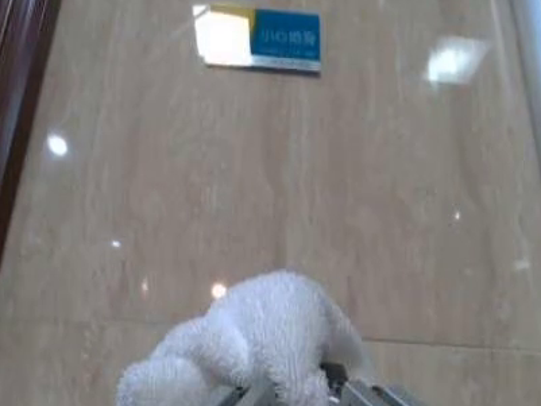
Input: Estimate how far the spot at 290,344 lies from the spot at 165,254 in the physical scene. Report lengths in centimeters. Roughly is fine. Write numbers in words.
Output: Twenty-seven centimetres.
Input: I want to know how far the spot at 278,228 is from the camera. Report lengths in centimeters. Roughly is fine. Write numbers in words.
Output: Forty-three centimetres.
Input: Which of these two is further from the camera: the spot at 54,189, the spot at 343,39?
Output: The spot at 343,39.
Input: Depth to the spot at 290,344, please. Report lengths in centimeters. Roughly is fine. Write numbers in words.
Output: Seventeen centimetres.
Input: Please give distance of the spot at 436,192 from the spot at 297,170. Report lengths in centimeters. Roughly is fine. Write numbers in words.
Output: Fifteen centimetres.
Input: Please give distance of the spot at 278,228 from the spot at 54,189. Report lengths in centimeters. Roughly is fine. Write numbers in words.
Output: Twenty-two centimetres.
Input: How far does the spot at 165,254 lie from the point of view of this shot? Report lengths in centimeters. Roughly is fine. Write numbers in words.
Output: Forty-two centimetres.
